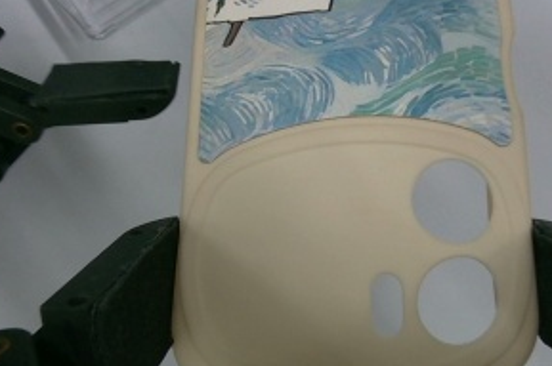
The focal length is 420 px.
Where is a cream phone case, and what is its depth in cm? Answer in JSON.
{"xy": [352, 94], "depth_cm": 8.3}
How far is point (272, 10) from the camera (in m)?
0.091
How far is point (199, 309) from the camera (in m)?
0.082
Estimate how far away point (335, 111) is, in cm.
8.3
